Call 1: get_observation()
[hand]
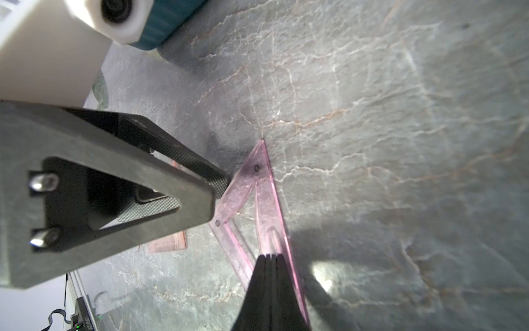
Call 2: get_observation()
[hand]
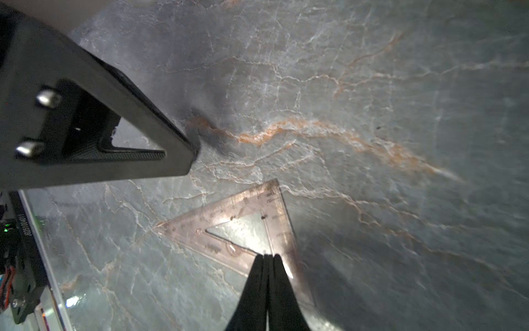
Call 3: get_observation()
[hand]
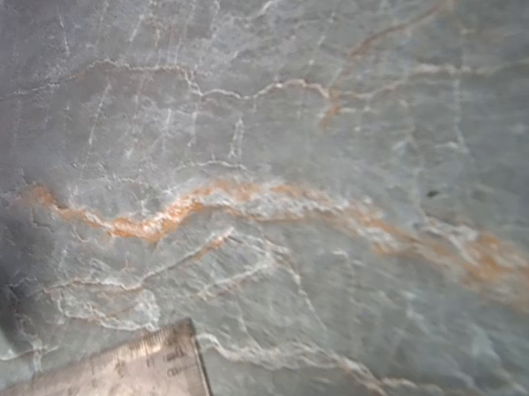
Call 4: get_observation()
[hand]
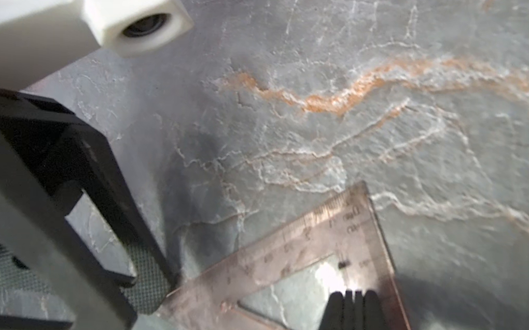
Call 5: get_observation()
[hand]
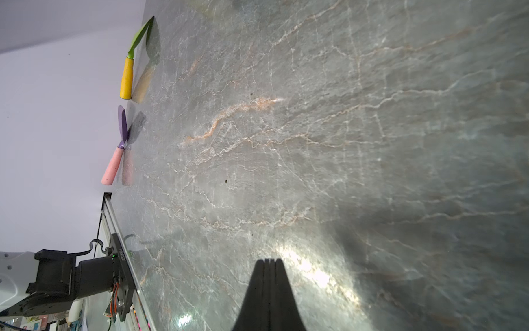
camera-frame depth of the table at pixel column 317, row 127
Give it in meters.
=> 0.130
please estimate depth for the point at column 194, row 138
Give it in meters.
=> 0.248
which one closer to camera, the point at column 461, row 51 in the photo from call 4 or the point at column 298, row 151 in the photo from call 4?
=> point at column 461, row 51 in the photo from call 4
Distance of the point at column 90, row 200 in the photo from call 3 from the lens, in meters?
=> 0.124
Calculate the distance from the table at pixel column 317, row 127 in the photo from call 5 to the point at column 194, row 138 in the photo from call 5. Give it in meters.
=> 0.173
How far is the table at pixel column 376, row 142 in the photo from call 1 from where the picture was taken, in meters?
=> 0.076
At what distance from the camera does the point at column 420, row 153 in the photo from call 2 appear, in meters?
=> 0.092
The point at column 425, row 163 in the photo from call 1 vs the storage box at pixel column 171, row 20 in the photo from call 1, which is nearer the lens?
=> point at column 425, row 163 in the photo from call 1
